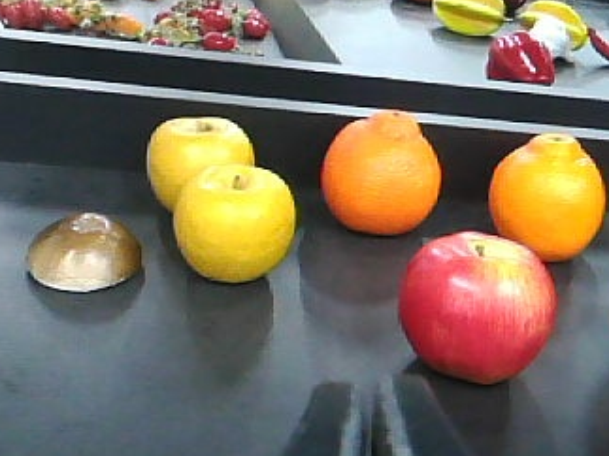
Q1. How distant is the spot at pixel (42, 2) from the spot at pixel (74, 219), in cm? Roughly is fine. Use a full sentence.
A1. The spot at pixel (42, 2) lies at a distance from the spot at pixel (74, 219) of about 54 cm.

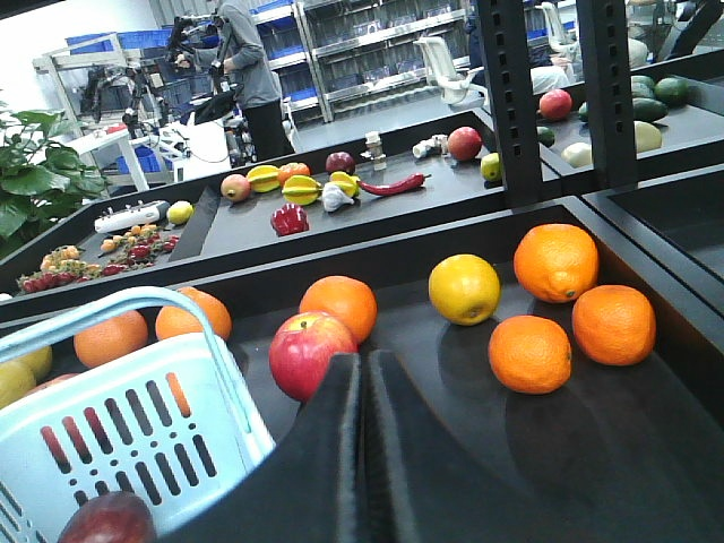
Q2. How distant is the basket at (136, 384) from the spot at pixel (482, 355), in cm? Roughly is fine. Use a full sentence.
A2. The basket at (136, 384) lies at a distance from the spot at pixel (482, 355) of about 35 cm.

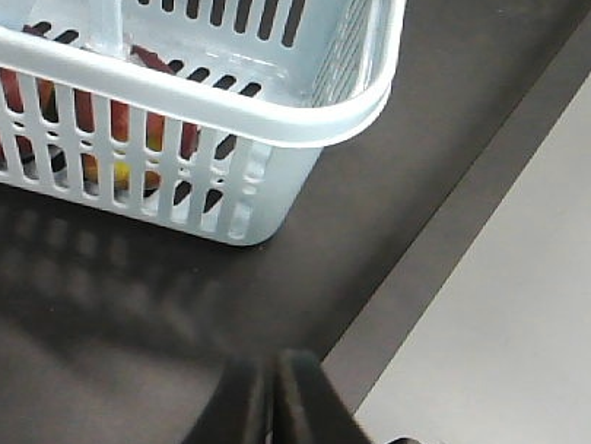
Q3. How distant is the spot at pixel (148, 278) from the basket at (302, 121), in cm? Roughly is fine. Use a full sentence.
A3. The spot at pixel (148, 278) lies at a distance from the basket at (302, 121) of about 16 cm.

